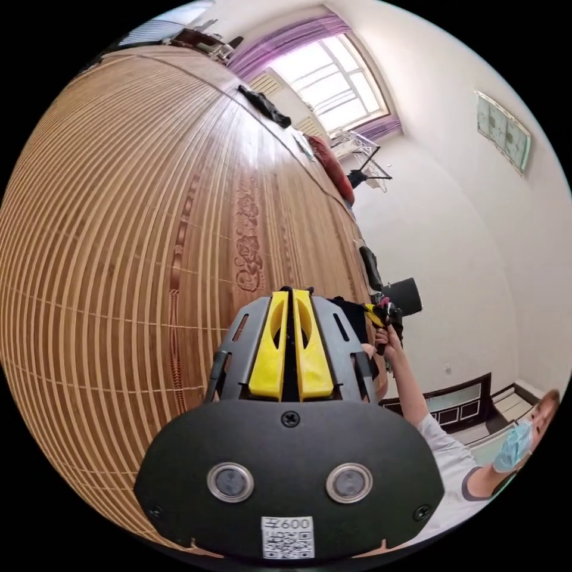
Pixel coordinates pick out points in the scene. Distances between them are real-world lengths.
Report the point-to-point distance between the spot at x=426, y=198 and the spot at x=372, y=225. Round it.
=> 1.6m
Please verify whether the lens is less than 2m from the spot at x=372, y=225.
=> no
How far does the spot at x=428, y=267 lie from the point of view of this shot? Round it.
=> 3.0m
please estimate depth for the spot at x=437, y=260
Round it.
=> 2.8m
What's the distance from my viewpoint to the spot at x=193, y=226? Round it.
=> 0.3m
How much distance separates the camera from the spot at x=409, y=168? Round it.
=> 3.1m
